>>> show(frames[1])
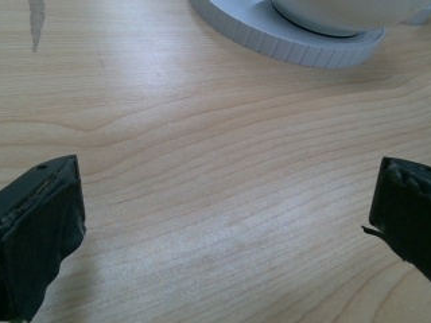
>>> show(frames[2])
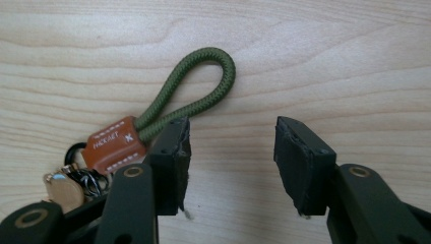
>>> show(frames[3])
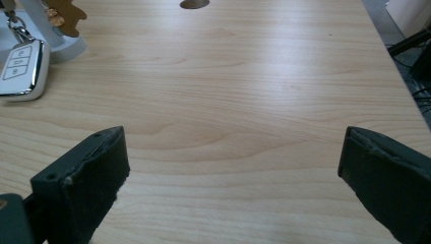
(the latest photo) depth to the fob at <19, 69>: 21.8 centimeters.
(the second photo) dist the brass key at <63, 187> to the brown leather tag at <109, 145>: 4.2 centimeters.
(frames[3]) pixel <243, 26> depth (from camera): 29.0 centimeters.
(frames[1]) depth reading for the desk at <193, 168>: 13.3 centimeters.
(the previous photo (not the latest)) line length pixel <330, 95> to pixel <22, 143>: 19.3 centimeters.
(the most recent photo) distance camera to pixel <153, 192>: 14.7 centimeters.
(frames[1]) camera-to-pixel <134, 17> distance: 20.1 centimeters.
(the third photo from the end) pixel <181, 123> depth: 14.8 centimeters.
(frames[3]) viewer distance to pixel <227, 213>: 13.4 centimeters.
